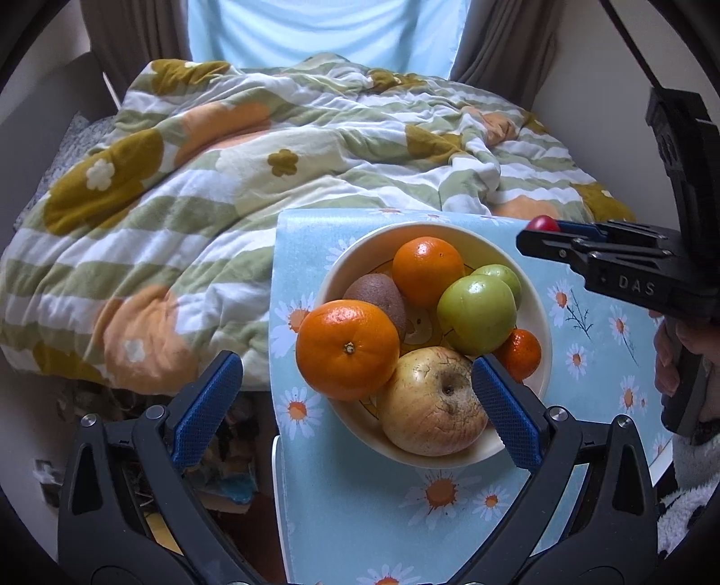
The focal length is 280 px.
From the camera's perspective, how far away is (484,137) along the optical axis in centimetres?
65.9

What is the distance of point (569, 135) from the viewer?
88.0cm

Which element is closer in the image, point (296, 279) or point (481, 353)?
point (481, 353)

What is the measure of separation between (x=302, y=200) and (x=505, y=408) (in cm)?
51.6

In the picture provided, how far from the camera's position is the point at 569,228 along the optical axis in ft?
0.522

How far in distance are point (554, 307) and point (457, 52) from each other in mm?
1395

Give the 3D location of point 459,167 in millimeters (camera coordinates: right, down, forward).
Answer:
(210, -224, 520)

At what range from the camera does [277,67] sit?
34.66 inches

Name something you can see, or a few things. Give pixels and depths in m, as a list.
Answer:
- large orange [348, 349]: 0.133 m
- cream bowl [356, 252]: 0.216 m
- wrinkled yellow apple [432, 405]: 0.132 m
- tomato [543, 223]: 0.164 m
- kiwi [376, 293]: 0.191 m

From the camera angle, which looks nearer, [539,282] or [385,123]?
[539,282]

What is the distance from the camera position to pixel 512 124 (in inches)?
30.59

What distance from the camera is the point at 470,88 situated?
3.227 feet

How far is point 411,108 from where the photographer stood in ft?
2.585

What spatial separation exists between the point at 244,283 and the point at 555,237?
390 millimetres

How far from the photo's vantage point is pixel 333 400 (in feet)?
0.521

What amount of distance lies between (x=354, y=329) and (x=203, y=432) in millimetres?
87

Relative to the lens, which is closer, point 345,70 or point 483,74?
point 345,70

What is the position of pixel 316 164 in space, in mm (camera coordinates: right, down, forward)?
(-89, -239, 559)
